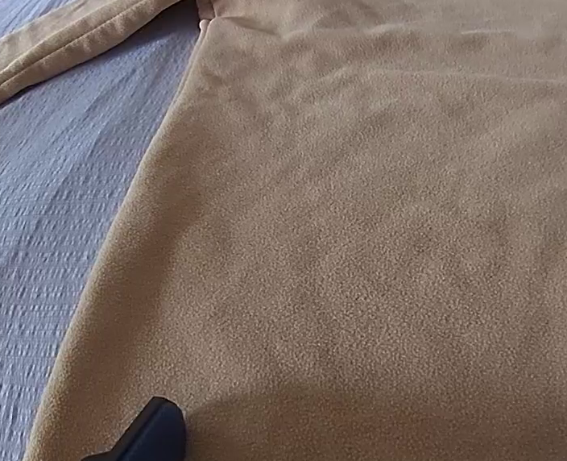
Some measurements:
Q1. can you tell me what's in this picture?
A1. a tan fleece top with a sleeve is laid out on a crinkly grey-blue fabric, with a dark gripper tip poking in at the bottom.

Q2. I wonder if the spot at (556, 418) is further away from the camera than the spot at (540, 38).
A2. no

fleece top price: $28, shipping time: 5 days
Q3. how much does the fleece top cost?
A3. the fleece top costs $28.

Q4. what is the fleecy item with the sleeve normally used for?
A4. it's normally worn on the upper body to keep warm.

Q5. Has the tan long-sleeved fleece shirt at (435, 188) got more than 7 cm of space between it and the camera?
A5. yes

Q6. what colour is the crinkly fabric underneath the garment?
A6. it's a greyish blue.

